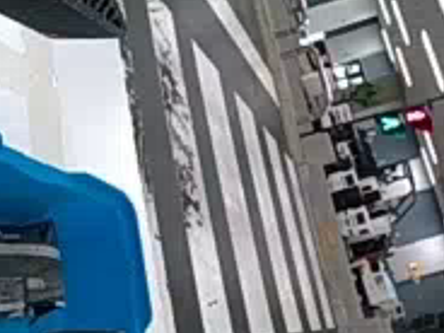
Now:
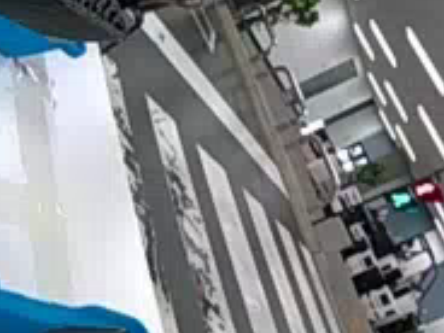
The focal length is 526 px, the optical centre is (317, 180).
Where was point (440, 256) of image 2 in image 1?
[420, 184]
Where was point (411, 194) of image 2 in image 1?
[401, 119]
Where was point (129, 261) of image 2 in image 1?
[118, 141]
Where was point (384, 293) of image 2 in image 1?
[361, 212]
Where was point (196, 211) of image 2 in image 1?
[185, 108]
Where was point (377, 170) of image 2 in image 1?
[372, 90]
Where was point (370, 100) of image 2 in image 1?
[374, 17]
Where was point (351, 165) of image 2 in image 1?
[346, 82]
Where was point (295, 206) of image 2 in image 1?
[285, 116]
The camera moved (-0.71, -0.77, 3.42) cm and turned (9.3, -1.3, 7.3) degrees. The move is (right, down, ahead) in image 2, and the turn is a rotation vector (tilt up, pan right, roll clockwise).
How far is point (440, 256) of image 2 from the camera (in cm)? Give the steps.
Same point in image 1: (420, 184)
Lens distortion: small
With the camera's turn undone = (420, 184) rotated by (-9.3, 1.3, -7.3) degrees = (439, 256)
Shift in x = 439 - 440 = -1 px, too small to triangulate
Depth by eye: about 946.7 cm
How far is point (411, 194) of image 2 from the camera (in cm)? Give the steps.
Same point in image 1: (401, 119)
Lens distortion: small
With the camera's turn undone = (401, 119) rotated by (-9.3, 1.3, -7.3) degrees = (410, 193)
Shift in x = 410 - 411 = -1 px, too small to triangulate
Depth by eye: about 737.4 cm
